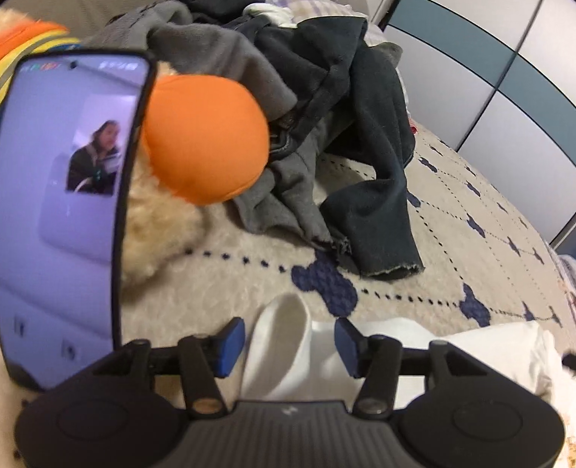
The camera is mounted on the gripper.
- farther target (the spot at pixel (253,152), the spot at pixel (385,246)): The spot at pixel (385,246).
- camera depth of the spot at pixel (467,99): 49.3 inches.
- depth of the spot at pixel (275,145): 9.4 inches.
- the spot at pixel (128,183)/the spot at pixel (416,200) farther from lens: The spot at pixel (416,200).
- viewer distance to the spot at pixel (365,285): 9.3 inches.
